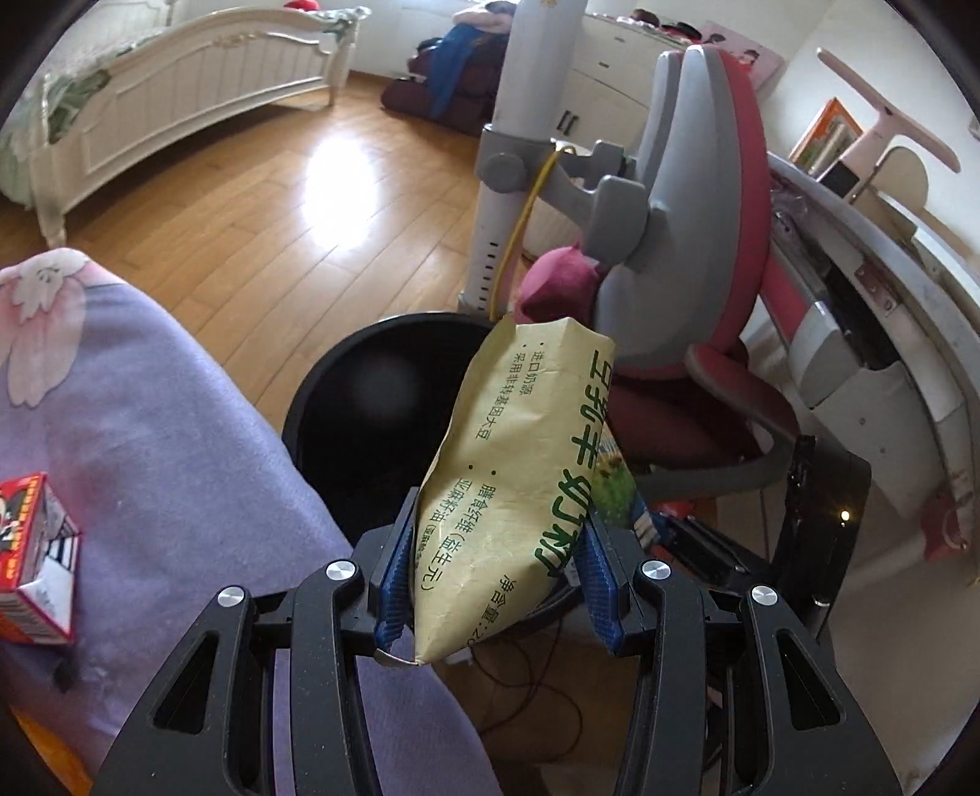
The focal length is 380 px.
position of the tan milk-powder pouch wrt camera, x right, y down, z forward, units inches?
0.1, 1.0, 4.3
